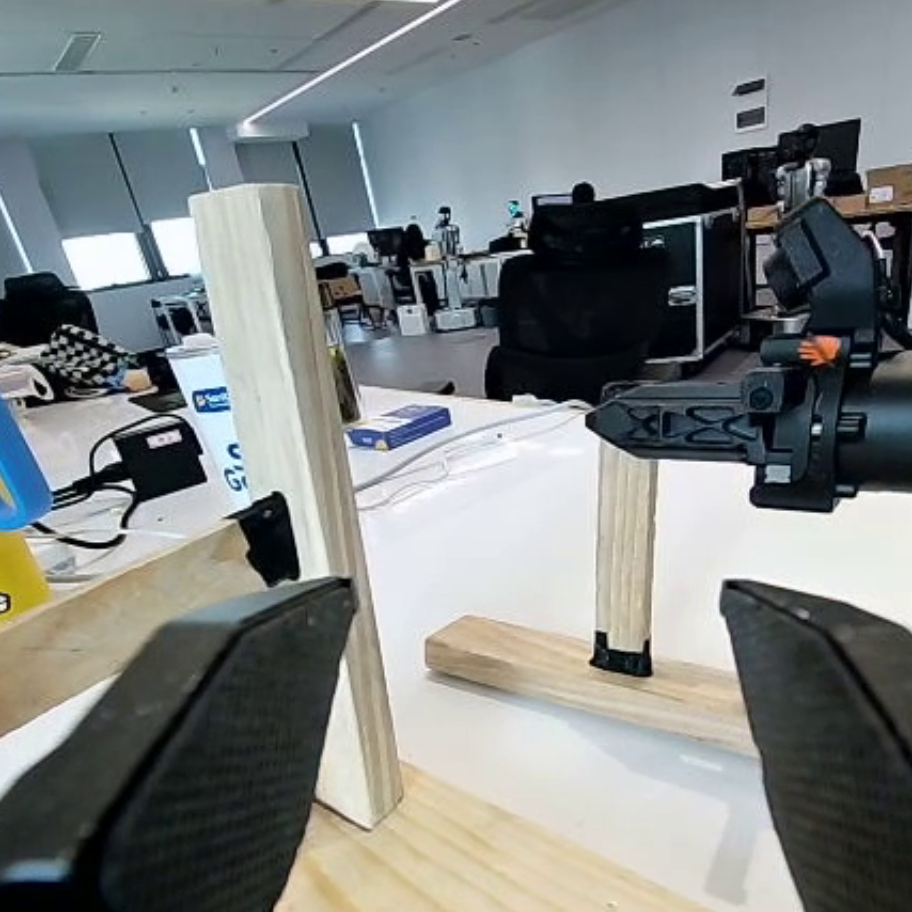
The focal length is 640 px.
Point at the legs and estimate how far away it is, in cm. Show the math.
Position in the image: (306, 485)
Opposite edges: (242, 185), (365, 825)
Span in pixels = sqrt((365 - 242)^2 + (825 - 185)^2) = 652 px
Actual span: about 20.8 cm
Distance from the camera = focal length * actual span / span in pixels = 640 * 20.8 / 652 = 20.4 cm
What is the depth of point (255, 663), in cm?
6.9
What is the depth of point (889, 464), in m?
0.21
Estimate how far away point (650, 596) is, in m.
0.28
